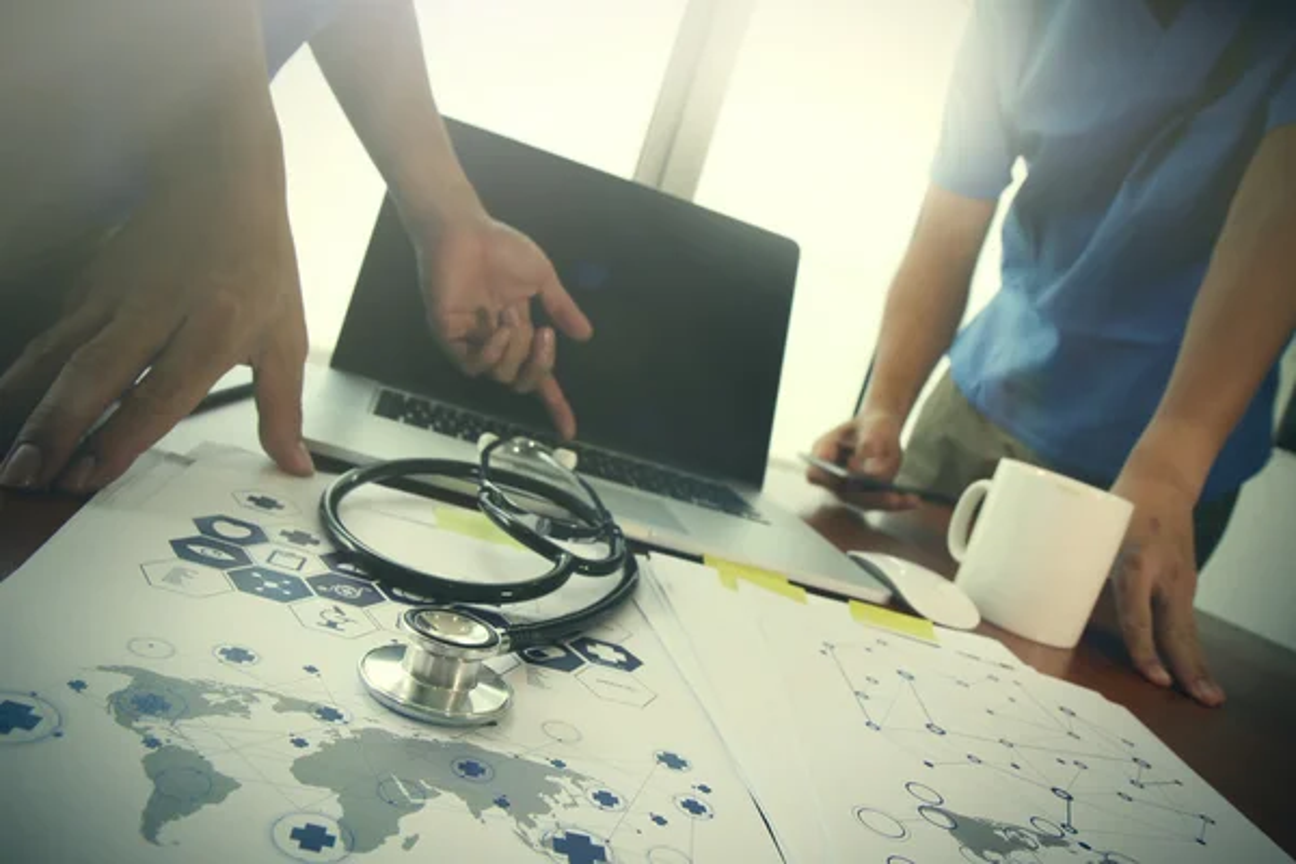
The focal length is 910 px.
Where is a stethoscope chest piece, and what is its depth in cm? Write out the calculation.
Position in the image: (441, 668)
Edges: (361, 662), (508, 685)
Size in the image = sqrt((508 - 361)**2 + (685 - 662)**2) = 149 px
True size ~ 4.3 cm
Depth = focal length * true size / size in the image = 910 * 4.3 / 149 = 26.3 cm
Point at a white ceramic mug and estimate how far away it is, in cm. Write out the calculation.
Position in the image: (1035, 549)
Edges: (1011, 461), (1063, 646)
Size in the image = sqrt((1063 - 1011)**2 + (646 - 461)**2) = 192 px
True size ~ 10.3 cm
Depth = focal length * true size / size in the image = 910 * 10.3 / 192 = 48.8 cm
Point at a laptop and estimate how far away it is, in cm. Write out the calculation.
Position in the image: (621, 381)
Edges: (366, 264), (888, 592)
Size in the image = sqrt((888 - 366)**2 + (592 - 264)**2) = 616 px
True size ~ 46.7 cm
Depth = focal length * true size / size in the image = 910 * 46.7 / 616 = 69.0 cm
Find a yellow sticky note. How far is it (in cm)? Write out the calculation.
Position in the image: (754, 577)
Edges: (705, 560), (804, 595)
Size in the image = sqrt((804 - 705)**2 + (595 - 560)**2) = 105 px
True size ~ 5.1 cm
Depth = focal length * true size / size in the image = 910 * 5.1 / 105 = 44.2 cm
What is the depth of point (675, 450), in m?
0.690
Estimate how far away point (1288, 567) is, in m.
0.971
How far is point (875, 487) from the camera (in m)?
0.729
